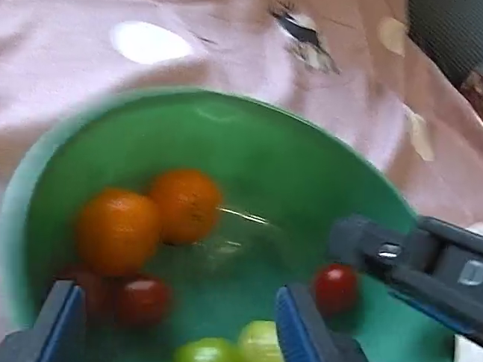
Input: Were the round red tomato located at (145, 298) exchanged with an item placed at the very middle of the picture, in which direction, left or right, would the round red tomato located at (145, 298) be carried?
Output: right
Input: Could the gripper sweep through the whole left half of the photo and hit the round red tomato located at (145, 298)?
Output: yes
